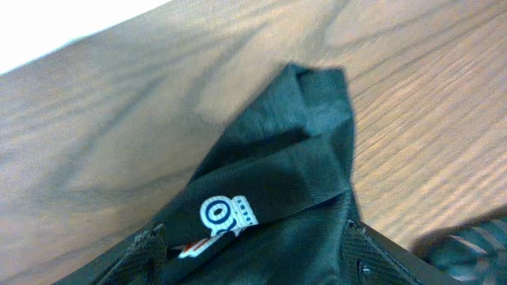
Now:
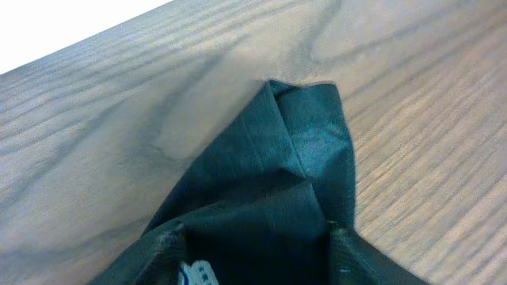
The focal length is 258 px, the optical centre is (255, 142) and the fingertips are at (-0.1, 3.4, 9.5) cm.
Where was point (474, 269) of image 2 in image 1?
[436, 213]
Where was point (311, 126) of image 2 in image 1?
[323, 101]
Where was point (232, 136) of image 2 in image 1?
[260, 107]
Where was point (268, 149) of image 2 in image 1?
[290, 117]
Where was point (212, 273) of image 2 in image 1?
[248, 204]
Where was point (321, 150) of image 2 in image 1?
[330, 119]
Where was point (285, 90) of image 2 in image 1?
[302, 72]
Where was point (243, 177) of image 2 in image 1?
[269, 139]
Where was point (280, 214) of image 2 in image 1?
[303, 162]
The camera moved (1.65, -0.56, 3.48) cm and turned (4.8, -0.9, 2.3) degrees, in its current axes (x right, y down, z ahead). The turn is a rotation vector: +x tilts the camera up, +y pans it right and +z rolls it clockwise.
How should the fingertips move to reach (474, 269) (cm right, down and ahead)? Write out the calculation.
Same point in image 1: (436, 213)
Lens distortion: small
Corrected for the turn = (436, 213) rotated by (-4.8, 0.9, -2.3) degrees = (450, 230)
Disparity in y = 230 - 269 = -39 px
Pixels from centre = 230 - 142 = 88 px
Depth = (focal length × move down - pixels from centre × move ahead) / disparity = (258 × (-0.56) - 88 × 3.48) / (-39) = (-144.48 - 306.24) / (-39) = -450.72 / (-39) = 11.6 cm
Right of the camera = (x - centre x) × depth / focal length = (474 - 255) × 11.6 / 258 = 9.8 cm
Down from the camera = (y - centre y) × depth / focal length = (269 - 142) × 11.6 / 258 = 5.7 cm
Offset = (right, down, depth) - fingertips = (9.8, 5.7, 11.6) - (-0.1, 3.4, 9.5) = (9.9, 2.3, 2.1) cm
Would the fingertips close on that exact spot? no
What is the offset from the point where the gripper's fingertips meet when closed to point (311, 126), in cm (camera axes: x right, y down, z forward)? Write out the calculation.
Same point in image 1: (323, 101)
Lens distortion: small
Corrected for the turn = (323, 101) rotated by (-4.8, 0.9, -2.3) degrees = (325, 120)
Disparity in x = 325 - 311 = 14 px
Pixels from centre = 325 - 255 = 70 px
Depth = (focal length × move right - pixels from centre × move ahead) / disparity = (258 × 1.65 - 70 × 3.48) / 14 = (425.7 - 243.6) / 14 = 182.1 / 14 = 13.0 cm
Right of the camera = (x - centre x) × depth / focal length = (311 - 255) × 13.0 / 258 = 2.8 cm
Down from the camera = (y - centre y) × depth / focal length = (126 - 142) × 13.0 / 258 = -0.8 cm
Offset = (right, down, depth) - fingertips = (2.8, -0.8, 13.0) - (-0.1, 3.4, 9.5) = (2.9, -4.2, 3.5) cm
Would the fingertips close on that exact spot? no
